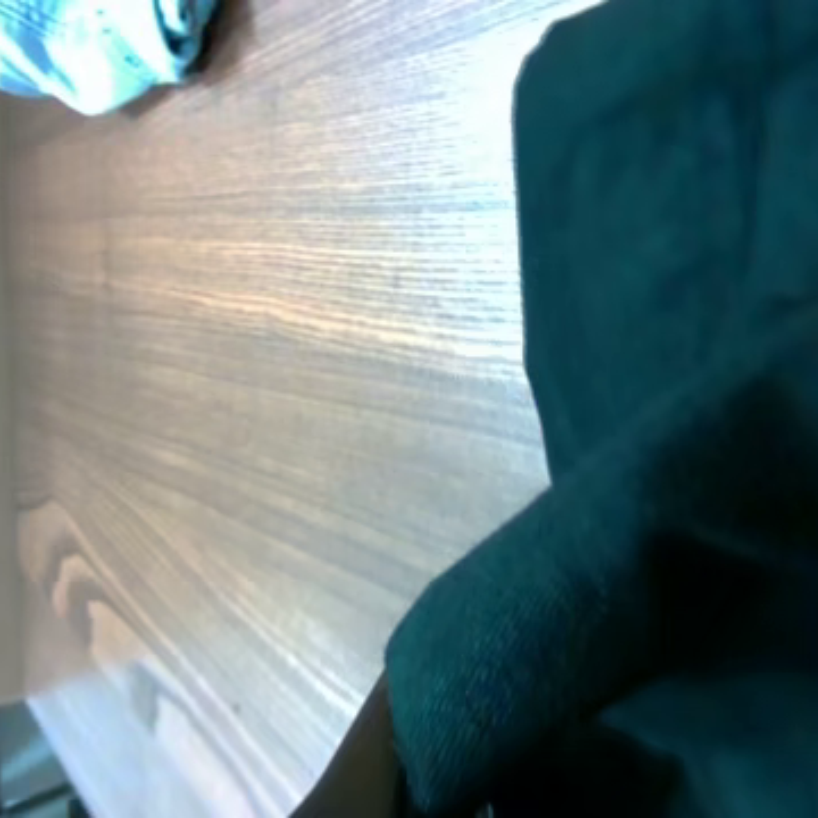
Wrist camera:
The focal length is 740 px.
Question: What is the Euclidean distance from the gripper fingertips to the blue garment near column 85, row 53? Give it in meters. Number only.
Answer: 0.402

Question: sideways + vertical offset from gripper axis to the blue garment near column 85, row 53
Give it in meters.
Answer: left: 0.194, up: 0.081

